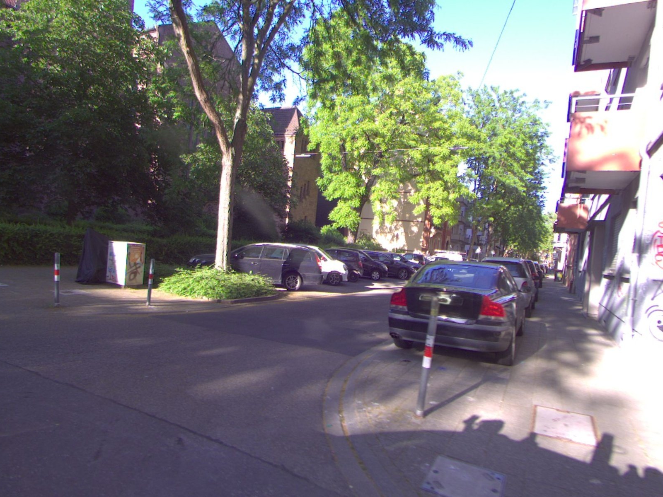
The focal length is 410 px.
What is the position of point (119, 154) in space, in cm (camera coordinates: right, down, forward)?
(-753, -323, 1501)

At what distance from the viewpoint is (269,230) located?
24881 mm

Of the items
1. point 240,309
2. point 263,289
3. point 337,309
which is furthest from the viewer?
point 263,289

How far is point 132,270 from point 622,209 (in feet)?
38.0

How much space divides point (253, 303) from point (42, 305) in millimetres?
4424

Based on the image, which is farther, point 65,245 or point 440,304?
point 65,245

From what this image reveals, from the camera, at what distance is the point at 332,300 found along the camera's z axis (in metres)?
12.8

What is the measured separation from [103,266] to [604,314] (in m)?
12.8

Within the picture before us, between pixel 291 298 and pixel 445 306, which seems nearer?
pixel 445 306

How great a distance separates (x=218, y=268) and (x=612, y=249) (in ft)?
34.8

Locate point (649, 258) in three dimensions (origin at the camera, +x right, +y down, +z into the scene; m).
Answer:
(4.75, 0.15, 5.91)

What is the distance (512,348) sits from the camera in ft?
18.2

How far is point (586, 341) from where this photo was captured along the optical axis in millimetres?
7820

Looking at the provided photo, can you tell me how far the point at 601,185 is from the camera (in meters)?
8.68

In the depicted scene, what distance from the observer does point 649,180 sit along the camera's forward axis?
6344 millimetres

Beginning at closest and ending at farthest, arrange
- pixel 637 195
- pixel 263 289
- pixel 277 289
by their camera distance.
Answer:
pixel 637 195 → pixel 263 289 → pixel 277 289

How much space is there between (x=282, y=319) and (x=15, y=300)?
4.99 metres

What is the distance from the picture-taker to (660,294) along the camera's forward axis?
5621 millimetres

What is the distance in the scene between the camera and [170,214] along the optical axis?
1966cm

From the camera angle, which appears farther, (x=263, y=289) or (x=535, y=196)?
(x=535, y=196)

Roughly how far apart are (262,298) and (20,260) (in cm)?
720

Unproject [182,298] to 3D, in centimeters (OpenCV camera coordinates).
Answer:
(-357, 117, 993)

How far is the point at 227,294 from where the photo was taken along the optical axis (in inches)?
413
